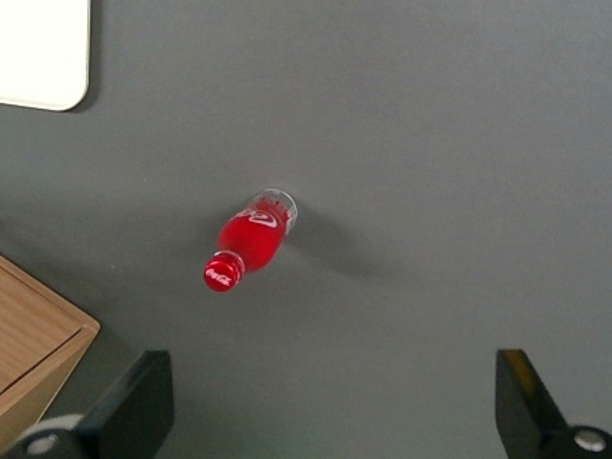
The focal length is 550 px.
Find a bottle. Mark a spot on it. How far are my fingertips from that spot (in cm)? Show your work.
Where the fingertips would meet: at (328, 361), depth ≈ 15.5 cm
Bottle: at (249, 242), depth ≈ 47.7 cm
Ahead = object depth - fingertip depth = 47.7 - 15.5 = 32.2 cm
Right of the fingertips ≈ -8.8 cm
Down from the fingertips ≈ 0.7 cm
Distance = √(ahead² + right² + down²) = √(32.2² + (-8.8)² + 0.7²) = 33.4 cm
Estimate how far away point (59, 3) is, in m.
0.576
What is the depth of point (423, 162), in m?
0.593
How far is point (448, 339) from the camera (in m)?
0.633
